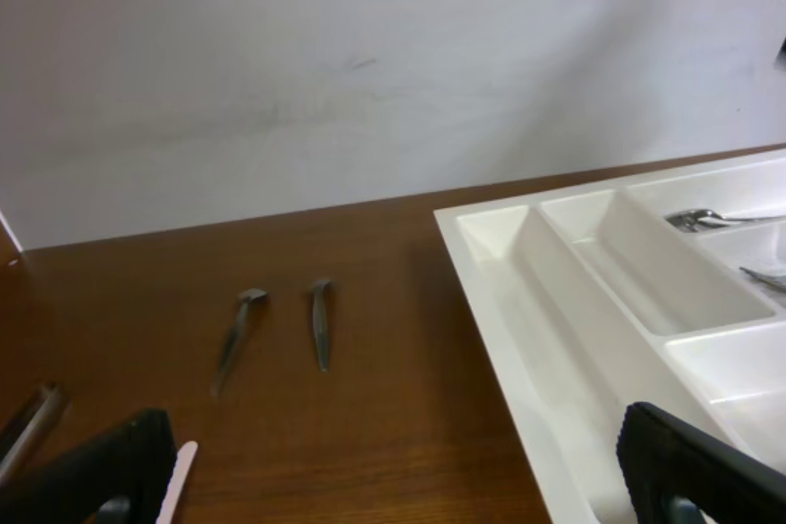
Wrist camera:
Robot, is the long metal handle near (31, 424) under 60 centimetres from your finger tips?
Yes
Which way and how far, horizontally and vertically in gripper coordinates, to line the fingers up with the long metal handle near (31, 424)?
Left by 27.1 centimetres; down by 18.6 centimetres
